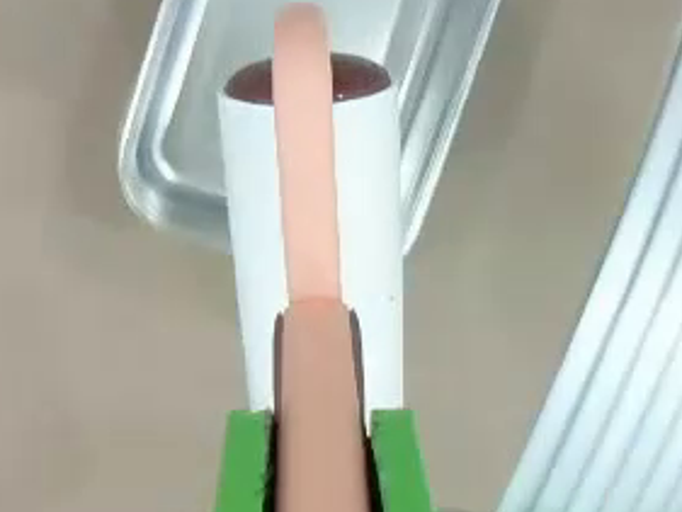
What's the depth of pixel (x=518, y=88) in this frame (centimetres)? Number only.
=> 41.7
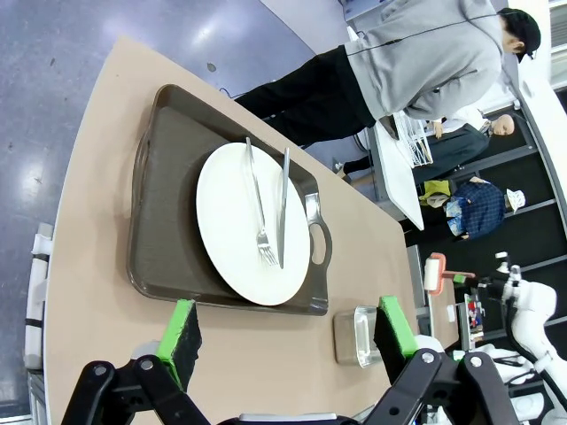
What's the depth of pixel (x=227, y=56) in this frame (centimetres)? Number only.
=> 203.1
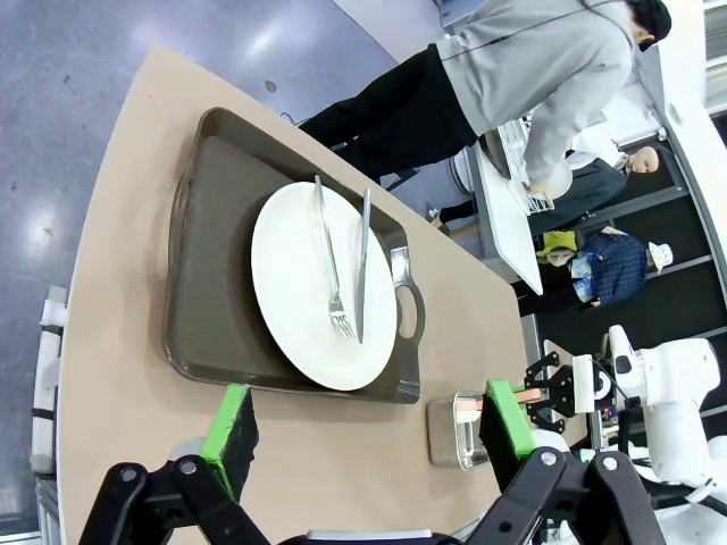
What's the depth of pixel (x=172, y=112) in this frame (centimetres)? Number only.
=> 38.3
